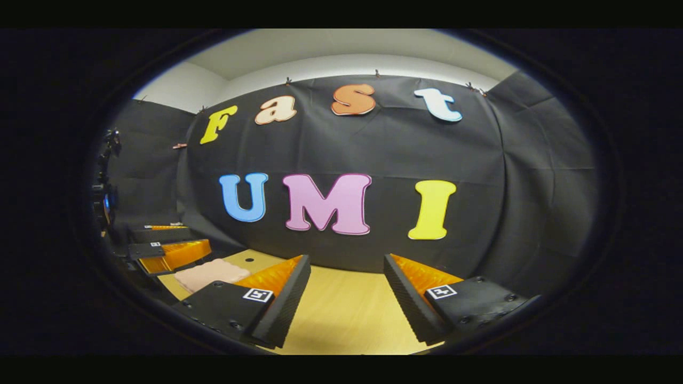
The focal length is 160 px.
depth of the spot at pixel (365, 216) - 61.2 cm
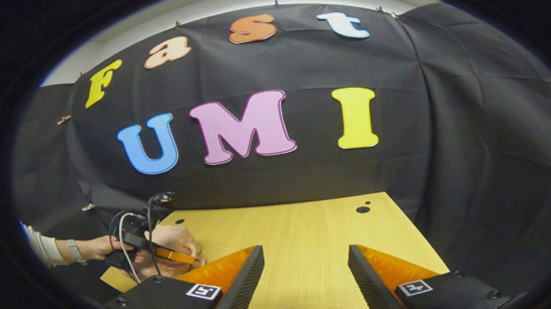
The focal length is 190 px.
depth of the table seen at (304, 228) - 58.0 cm
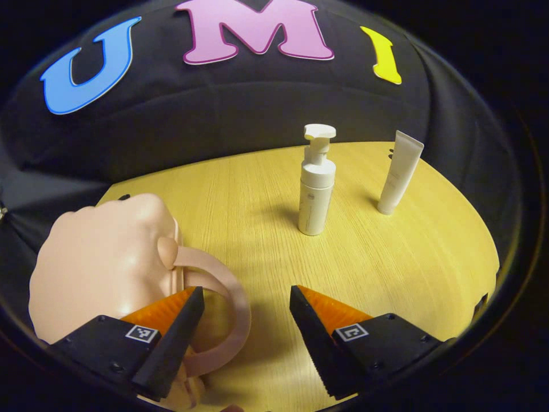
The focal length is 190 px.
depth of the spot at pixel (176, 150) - 44.0 cm
